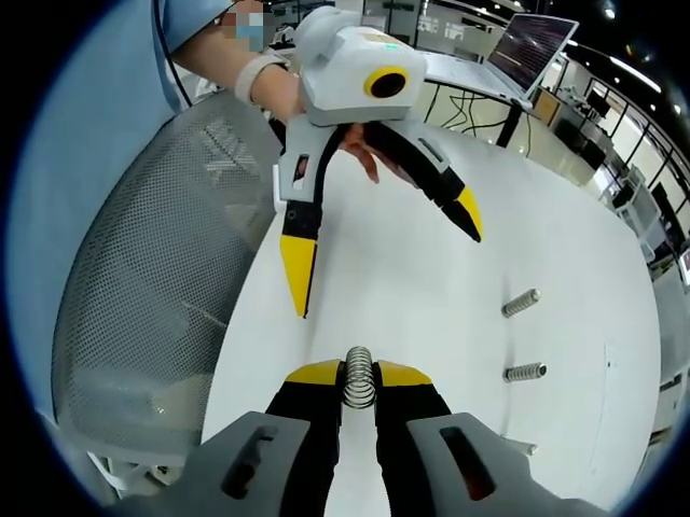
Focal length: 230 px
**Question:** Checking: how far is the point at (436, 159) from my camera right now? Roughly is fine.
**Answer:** 6 inches

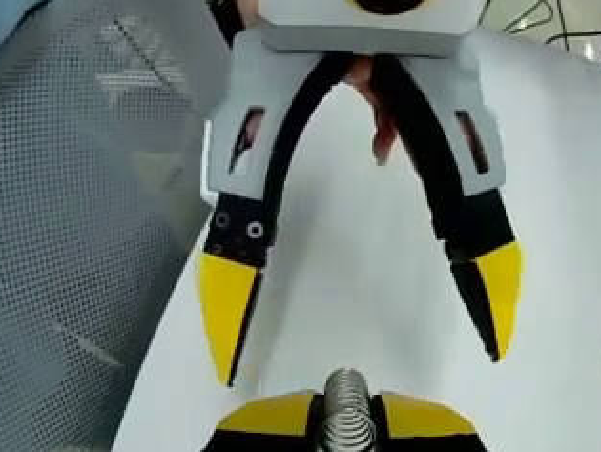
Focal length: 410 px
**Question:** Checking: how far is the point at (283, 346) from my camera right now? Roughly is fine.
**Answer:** 9 inches

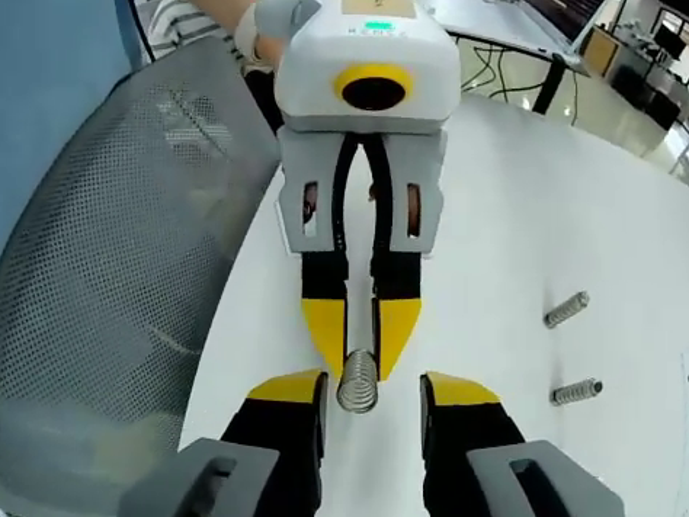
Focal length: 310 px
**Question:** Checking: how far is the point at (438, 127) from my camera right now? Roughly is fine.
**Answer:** 5 inches

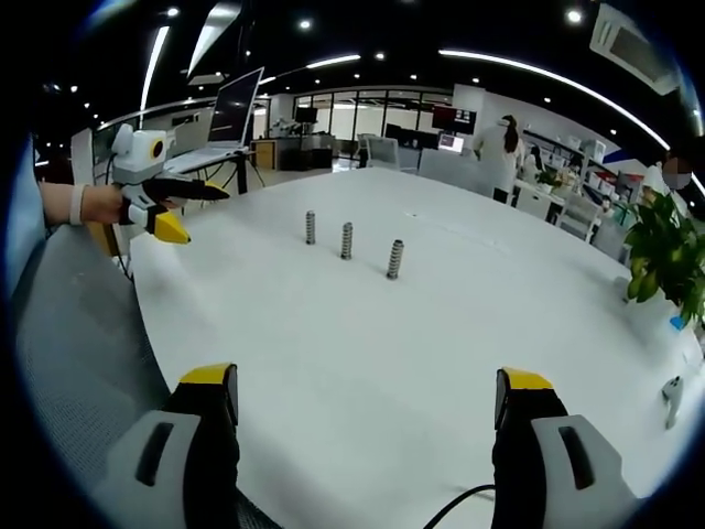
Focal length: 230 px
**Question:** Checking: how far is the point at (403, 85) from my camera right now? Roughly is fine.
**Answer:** 184 inches

